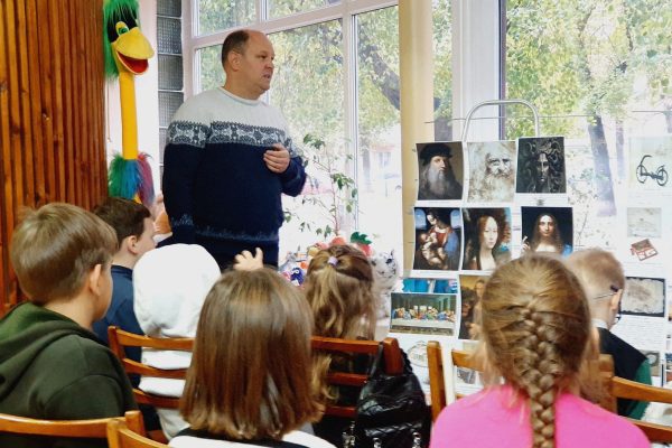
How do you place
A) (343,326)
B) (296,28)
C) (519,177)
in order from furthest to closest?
(296,28) → (519,177) → (343,326)

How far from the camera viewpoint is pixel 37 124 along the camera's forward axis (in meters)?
3.20

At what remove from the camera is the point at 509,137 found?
3.60 m

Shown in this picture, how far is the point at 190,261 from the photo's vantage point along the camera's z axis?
2146 millimetres

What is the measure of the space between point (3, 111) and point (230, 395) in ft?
6.83

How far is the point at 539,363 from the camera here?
1.36 metres

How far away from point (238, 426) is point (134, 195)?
102 inches

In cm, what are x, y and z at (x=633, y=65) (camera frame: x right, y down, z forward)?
(121, -64, 324)

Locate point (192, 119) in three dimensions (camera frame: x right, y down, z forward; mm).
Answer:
(-556, -405, 3078)

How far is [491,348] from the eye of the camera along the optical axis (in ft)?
4.69

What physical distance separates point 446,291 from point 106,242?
1227 mm

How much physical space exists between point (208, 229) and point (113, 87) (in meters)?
1.35

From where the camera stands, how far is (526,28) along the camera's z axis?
139 inches

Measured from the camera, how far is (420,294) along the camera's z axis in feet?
8.75

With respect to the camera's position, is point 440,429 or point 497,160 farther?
point 497,160

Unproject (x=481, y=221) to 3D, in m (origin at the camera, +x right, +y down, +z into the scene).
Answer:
(0.48, -0.01, 2.64)

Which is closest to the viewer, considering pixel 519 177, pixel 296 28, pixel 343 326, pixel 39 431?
pixel 39 431

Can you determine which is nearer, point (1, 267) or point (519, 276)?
point (519, 276)

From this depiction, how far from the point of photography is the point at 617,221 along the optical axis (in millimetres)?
2494

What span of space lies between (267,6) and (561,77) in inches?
92.0

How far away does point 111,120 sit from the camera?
4367 mm

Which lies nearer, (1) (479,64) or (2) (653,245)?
(2) (653,245)

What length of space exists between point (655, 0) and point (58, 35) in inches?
95.2
